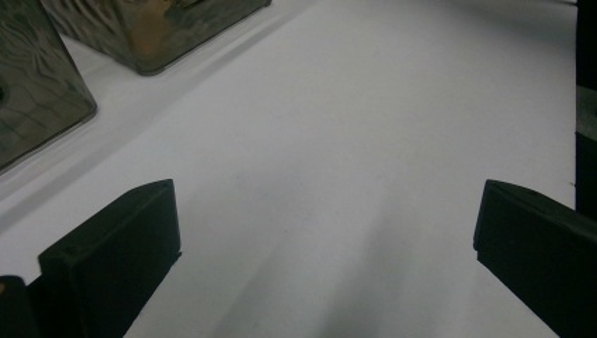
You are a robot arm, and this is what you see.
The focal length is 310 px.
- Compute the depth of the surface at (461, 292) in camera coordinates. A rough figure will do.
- ~14 cm
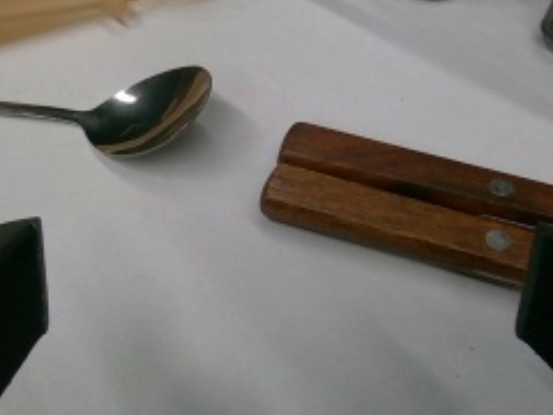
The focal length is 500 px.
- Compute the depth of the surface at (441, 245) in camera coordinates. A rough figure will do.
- ~13 cm
